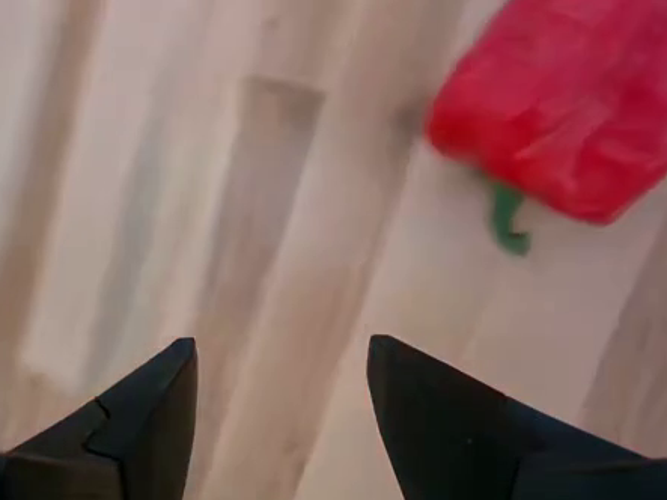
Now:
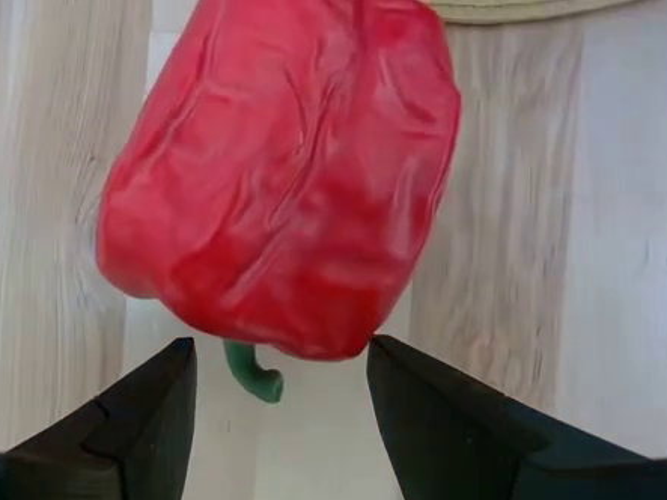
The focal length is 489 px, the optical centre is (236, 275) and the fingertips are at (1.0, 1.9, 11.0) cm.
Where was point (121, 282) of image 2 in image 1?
[440, 139]
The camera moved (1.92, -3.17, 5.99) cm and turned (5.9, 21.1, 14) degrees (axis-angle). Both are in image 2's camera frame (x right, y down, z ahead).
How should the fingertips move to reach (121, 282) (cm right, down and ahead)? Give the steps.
In image 1: (440, 139)
Lens distortion: small
With the camera's turn undone = (440, 139) rotated by (-5.9, -21.1, -14) degrees = (219, 179)
Parallax in y = 179 − 282 = -103 px
Pixels from centre = 179 − 275 = -96 px
Depth = (focal length × move down − pixels from centre × move ahead) ÷ parallax = (489 × (-3.17) − (-96) × 5.99) ÷ (-103) = (-1550.13 − (-575.04)) ÷ (-103) = -975.09 ÷ (-103) = 9.5 cm
Right of the camera = (x − centre x) × depth ÷ focal length = (121 − 236) × 9.5 ÷ 489 = -2.2 cm
Down from the camera = (y − centre y) × depth ÷ focal length = (282 − 275) × 9.5 ÷ 489 = 0.1 cm
Offset = (right, down, depth) − fingertips = (-2.2, 0.1, 9.5) − (1.0, 1.9, 11.0) = (-3.2, -1.8, -1.5) cm
If I closed now, would that point be between the fingertips? no
